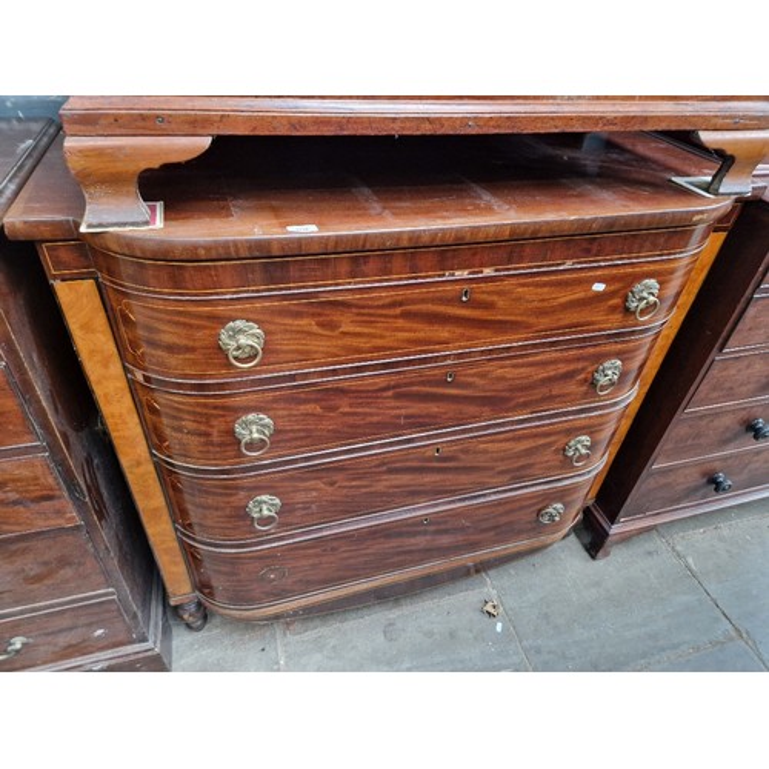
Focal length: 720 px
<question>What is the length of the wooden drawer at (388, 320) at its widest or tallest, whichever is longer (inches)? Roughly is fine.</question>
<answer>Roughly 36 inches.</answer>
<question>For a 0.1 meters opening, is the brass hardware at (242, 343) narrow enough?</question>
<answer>yep</answer>
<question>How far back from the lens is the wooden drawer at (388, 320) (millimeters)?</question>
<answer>1167 millimeters or so.</answer>
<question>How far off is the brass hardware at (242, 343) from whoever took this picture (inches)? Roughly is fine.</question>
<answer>Depth: 43 inches.</answer>
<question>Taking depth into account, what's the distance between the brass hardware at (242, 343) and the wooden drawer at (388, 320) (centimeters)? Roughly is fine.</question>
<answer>My estimate is 24 centimeters.</answer>
